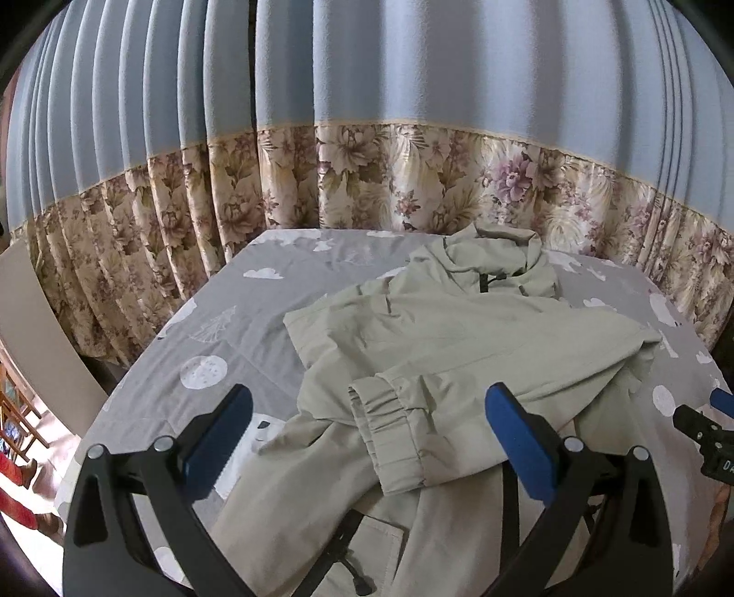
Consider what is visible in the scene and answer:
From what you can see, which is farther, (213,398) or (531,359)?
(213,398)

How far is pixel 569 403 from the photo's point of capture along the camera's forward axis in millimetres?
175

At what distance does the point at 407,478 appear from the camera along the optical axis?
159 millimetres

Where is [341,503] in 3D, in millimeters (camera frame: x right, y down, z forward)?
(-18, 134, 153)

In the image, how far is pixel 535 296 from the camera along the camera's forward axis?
1.132 ft

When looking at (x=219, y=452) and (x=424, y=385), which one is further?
(x=424, y=385)

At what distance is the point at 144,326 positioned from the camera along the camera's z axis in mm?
976

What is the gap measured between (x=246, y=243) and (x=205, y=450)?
2.391ft

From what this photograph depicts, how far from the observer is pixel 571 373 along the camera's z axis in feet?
0.590

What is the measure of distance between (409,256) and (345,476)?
0.379 m

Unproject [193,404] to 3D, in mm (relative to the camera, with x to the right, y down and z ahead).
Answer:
(-181, 106, 239)

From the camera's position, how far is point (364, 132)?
1.915ft

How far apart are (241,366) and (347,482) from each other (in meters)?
0.184

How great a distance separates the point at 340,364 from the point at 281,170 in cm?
51.7

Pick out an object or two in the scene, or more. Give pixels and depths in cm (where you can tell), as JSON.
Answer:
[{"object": "floral band", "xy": [413, 184]}, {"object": "grey patterned bed sheet", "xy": [239, 322], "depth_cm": 35.4}, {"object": "pale khaki jacket", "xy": [459, 349], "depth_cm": 26.9}]

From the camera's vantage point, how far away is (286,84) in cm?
46.7

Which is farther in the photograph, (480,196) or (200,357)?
(480,196)

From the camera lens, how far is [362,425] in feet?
0.670
